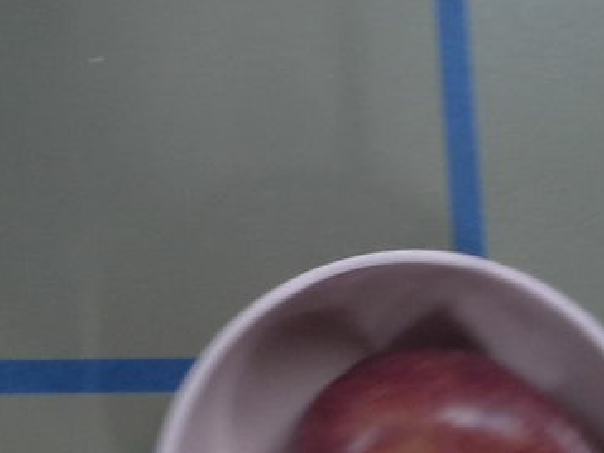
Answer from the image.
Q: Give the depth of the spot at (416, 10) relative to the camera.
(1) 3.5 centimeters
(2) 6.8 centimeters
(3) 13.1 centimeters
(4) 25.3 centimeters
A: 4
Q: Give the depth of the spot at (522, 157) relative to the camera.
(1) 24.8 centimeters
(2) 51.3 centimeters
A: 1
Q: Give the depth of the spot at (65, 199) relative to the camera.
(1) 43.2 centimeters
(2) 25.0 centimeters
(3) 14.4 centimeters
(4) 8.4 centimeters
A: 2
Q: Give the depth of the spot at (354, 27) relative to the camera.
(1) 15.5 centimeters
(2) 25.2 centimeters
A: 2
Q: Give the depth of the spot at (191, 96) relative to the camera.
(1) 51.3 centimeters
(2) 25.1 centimeters
A: 2
Q: Give the depth of the spot at (469, 83) relative to the camera.
(1) 13.3 centimeters
(2) 7.0 centimeters
(3) 25.2 centimeters
A: 3
